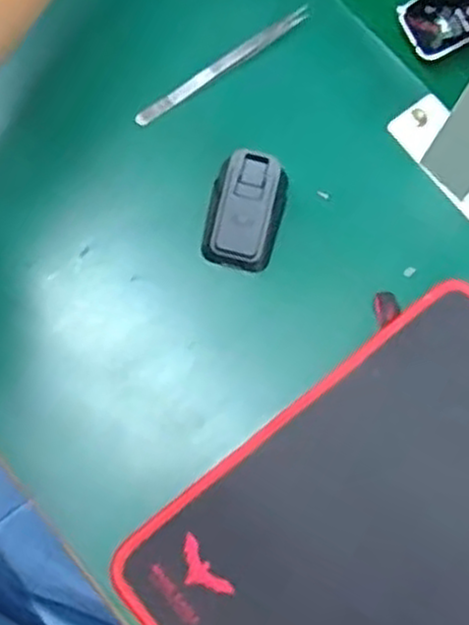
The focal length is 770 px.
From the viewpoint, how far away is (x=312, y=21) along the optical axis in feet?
1.618

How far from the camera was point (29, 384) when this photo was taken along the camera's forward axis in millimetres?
438

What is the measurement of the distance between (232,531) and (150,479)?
0.053 metres

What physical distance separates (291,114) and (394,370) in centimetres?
18.1

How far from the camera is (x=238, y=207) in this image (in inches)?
17.65

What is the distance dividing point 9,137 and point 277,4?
0.640 feet

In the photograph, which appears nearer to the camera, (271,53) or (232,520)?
(232,520)

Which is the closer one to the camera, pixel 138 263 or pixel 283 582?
pixel 283 582

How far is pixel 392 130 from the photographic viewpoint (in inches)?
19.16

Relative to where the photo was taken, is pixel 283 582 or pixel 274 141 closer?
pixel 283 582

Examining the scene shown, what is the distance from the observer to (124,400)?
44.2 centimetres

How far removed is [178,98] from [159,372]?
179 millimetres

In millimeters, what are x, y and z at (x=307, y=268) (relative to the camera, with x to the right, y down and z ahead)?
(44, -27, 470)

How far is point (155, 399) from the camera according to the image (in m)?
0.443

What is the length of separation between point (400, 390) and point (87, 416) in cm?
18.0

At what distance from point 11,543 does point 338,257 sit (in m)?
0.312

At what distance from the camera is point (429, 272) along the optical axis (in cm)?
46.7

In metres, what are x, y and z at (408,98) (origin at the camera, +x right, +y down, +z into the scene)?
(0.112, -0.137, 0.493)

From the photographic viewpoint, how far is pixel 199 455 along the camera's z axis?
435 millimetres

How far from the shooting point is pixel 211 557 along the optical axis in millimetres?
421

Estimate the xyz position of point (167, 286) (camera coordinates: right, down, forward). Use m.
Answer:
(-0.040, -0.015, 0.463)
